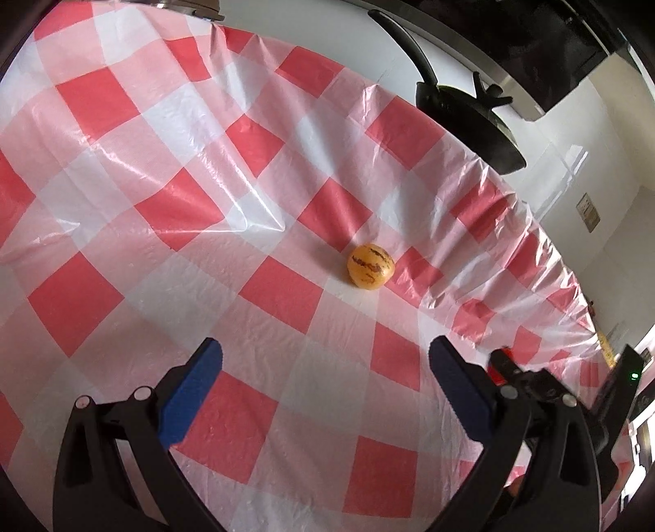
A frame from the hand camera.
The spot at pixel x=418, y=77 or the spot at pixel x=447, y=440, farther from camera?
spot at pixel x=418, y=77
The red-and-white checked plastic tablecloth at x=135, y=197 closer than 30 cm to the lens? (Y/N)
Y
Need depth of the spot at pixel x=384, y=202 from the camera. Use cm.
24.0
If I'm looking through this camera, how far away is the spot at pixel x=276, y=262 (cm)?
21.4
